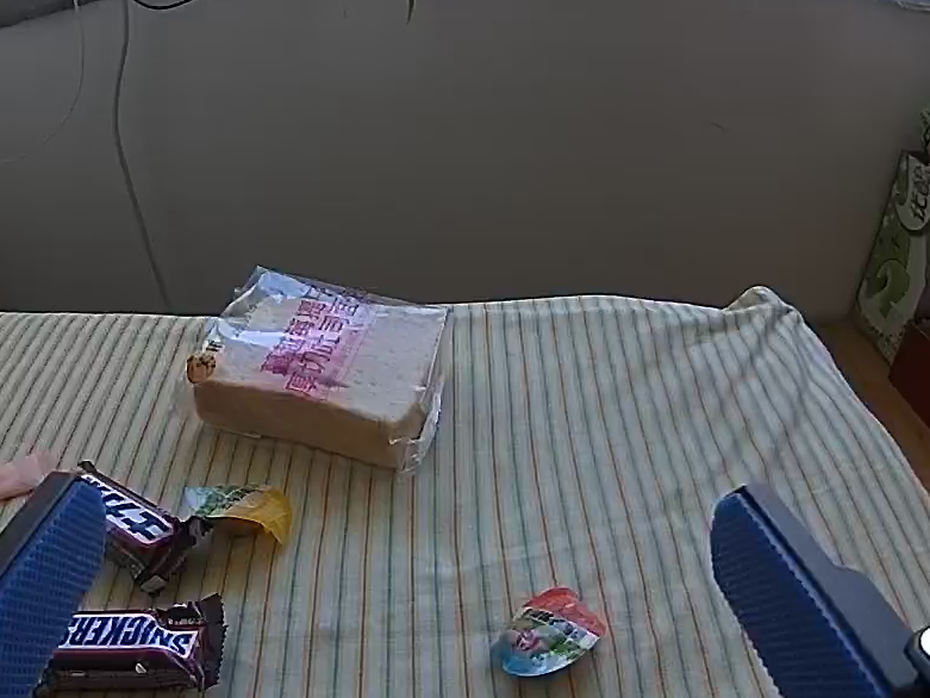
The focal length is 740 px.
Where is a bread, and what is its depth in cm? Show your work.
Position in the image: (313, 366)
Opposite edges: (204, 347), (437, 392)
Size in pixels = sqrt((437 - 204)**2 + (392 - 347)**2) = 237 px
True size ~ 11.0 cm
Distance = focal length * true size / size in pixels = 740 * 11.0 / 237 = 34.3 cm
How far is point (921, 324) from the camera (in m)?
0.705
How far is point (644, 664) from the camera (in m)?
0.231
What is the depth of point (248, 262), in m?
0.772
